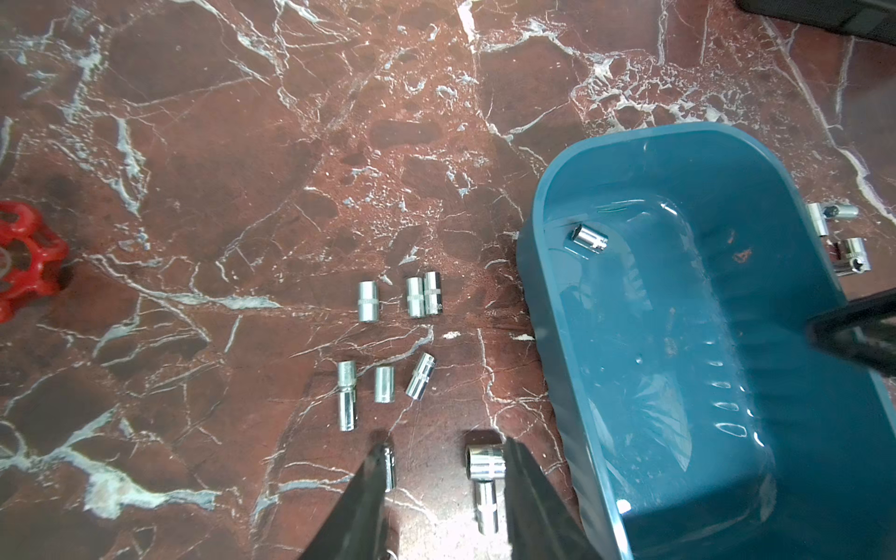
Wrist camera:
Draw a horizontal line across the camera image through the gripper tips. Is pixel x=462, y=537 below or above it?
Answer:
below
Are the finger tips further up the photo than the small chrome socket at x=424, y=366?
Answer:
no
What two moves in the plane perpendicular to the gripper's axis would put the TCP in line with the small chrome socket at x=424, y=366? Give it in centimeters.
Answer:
1.4 centimeters left, then 4.3 centimeters down
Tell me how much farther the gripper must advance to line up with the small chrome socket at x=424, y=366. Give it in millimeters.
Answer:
86 millimeters
